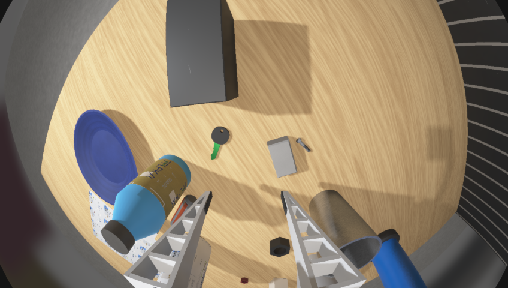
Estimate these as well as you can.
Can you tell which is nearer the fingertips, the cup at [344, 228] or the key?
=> key
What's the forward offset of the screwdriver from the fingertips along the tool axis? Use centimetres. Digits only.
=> 3.3
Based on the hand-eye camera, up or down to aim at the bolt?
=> up
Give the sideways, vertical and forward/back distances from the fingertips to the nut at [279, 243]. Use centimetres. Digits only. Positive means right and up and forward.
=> [+4.8, -12.3, +3.3]
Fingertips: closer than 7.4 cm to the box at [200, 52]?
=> No
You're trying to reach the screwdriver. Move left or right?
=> left
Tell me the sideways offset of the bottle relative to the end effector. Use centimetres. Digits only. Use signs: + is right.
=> -8.8
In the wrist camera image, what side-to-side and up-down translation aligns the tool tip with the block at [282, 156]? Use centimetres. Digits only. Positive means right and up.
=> [+3.9, +2.8]
